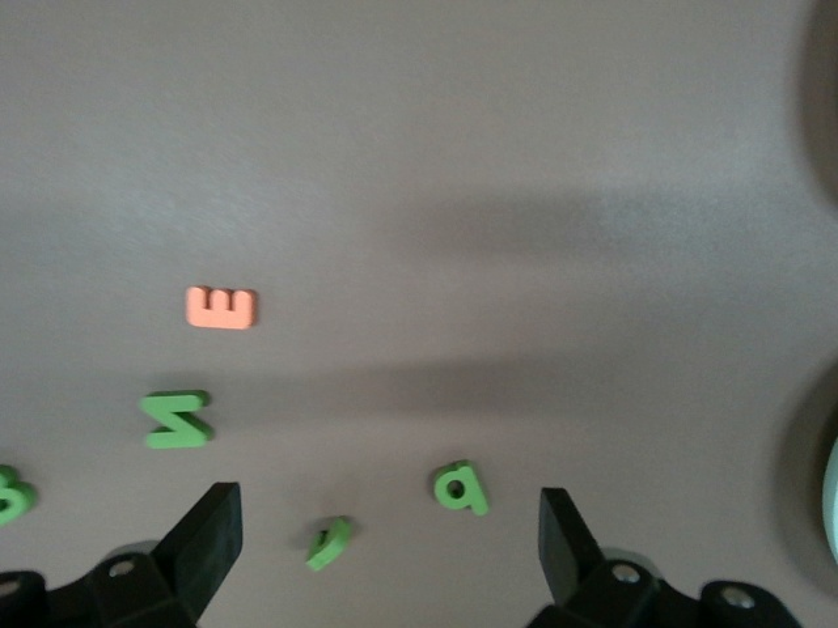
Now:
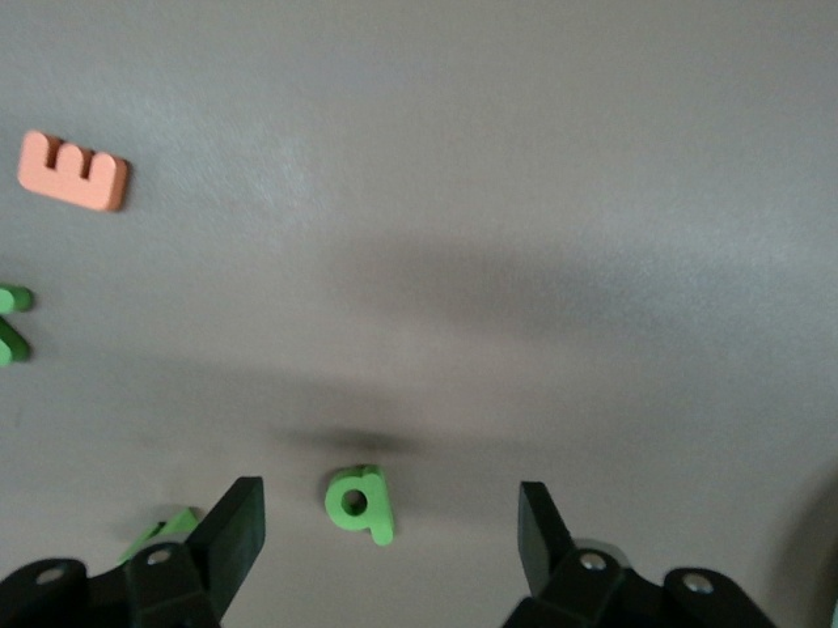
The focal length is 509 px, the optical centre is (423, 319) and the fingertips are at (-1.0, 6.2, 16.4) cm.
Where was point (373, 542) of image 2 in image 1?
[475, 514]
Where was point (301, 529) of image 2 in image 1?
[421, 515]
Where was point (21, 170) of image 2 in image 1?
[189, 315]
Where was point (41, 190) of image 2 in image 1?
[205, 325]
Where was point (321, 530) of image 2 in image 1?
[435, 513]
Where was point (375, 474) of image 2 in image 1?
[466, 466]
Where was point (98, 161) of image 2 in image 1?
[238, 296]
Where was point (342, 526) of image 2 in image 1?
[450, 508]
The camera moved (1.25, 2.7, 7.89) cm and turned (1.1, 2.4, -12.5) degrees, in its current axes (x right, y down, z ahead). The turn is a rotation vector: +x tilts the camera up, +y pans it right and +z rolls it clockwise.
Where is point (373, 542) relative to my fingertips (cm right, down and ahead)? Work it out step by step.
Same point in image 1: (475, 514)
Lens distortion: small
Corrected for the turn = (475, 514) rotated by (-1.1, -2.4, 12.5) degrees = (409, 529)
Parallax in x = 409 − 373 = 36 px
Pixels from centre = 409 − 423 = -14 px
Depth = (focal length × move right − pixels from centre × move ahead) / parallax = (509 × 1.25 − (-14) × 7.89) / 36 = (636.25 − (-110.46)) / 36 = 746.71 / 36 = 20.7 cm
Right of the camera = (x − centre x) × depth / focal length = (373 − 423) × 20.7 / 509 = -2.0 cm
Down from the camera = (y − centre y) × depth / focal length = (542 − 319) × 20.7 / 509 = 9.1 cm
Offset = (right, down, depth) − fingertips = (-2.0, 9.1, 20.7) − (-1.0, 6.2, 16.4) = (-1.0, 2.9, 4.3) cm
If I closed now, would that point be between the fingertips? no
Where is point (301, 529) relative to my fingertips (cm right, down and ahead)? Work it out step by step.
Same point in image 1: (421, 515)
Lens distortion: small
Corrected for the turn = (421, 515) rotated by (-1.1, -2.4, 12.5) degrees = (356, 519)
Parallax in x = 356 − 301 = 55 px
Pixels from centre = 356 − 423 = -67 px
Depth = (focal length × move right − pixels from centre × move ahead) / parallax = (509 × 1.25 − (-67) × 7.89) / 55 = (636.25 − (-528.63)) / 55 = 1164.88 / 55 = 21.2 cm
Right of the camera = (x − centre x) × depth / focal length = (301 − 423) × 21.2 / 509 = -5.1 cm
Down from the camera = (y − centre y) × depth / focal length = (529 − 319) × 21.2 / 509 = 8.7 cm
Offset = (right, down, depth) − fingertips = (-5.1, 8.7, 21.2) − (-1.0, 6.2, 16.4) = (-4.1, 2.5, 4.8) cm
If I closed now, would that point be between the fingertips? no
